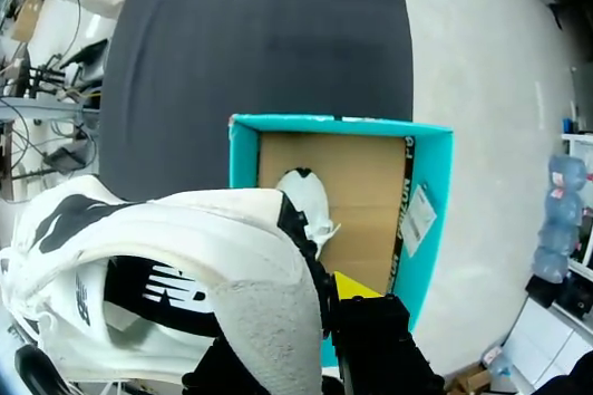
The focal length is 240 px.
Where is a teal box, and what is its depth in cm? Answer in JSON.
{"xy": [429, 143], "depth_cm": 33.1}
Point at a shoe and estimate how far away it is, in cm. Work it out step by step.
Pixel: (300, 183)
Opposite edges: (290, 171), (329, 238)
Apparent size = sqrt((329 - 290)^2 + (238 - 171)^2) = 78 px
True size ≈ 12.2 cm
Depth = focal length * true size / apparent size = 240 * 12.2 / 78 = 37.5 cm
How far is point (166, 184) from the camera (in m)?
0.409
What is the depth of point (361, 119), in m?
0.261
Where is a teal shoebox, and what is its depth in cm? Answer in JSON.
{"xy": [382, 171], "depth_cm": 42.7}
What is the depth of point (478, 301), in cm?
146.8
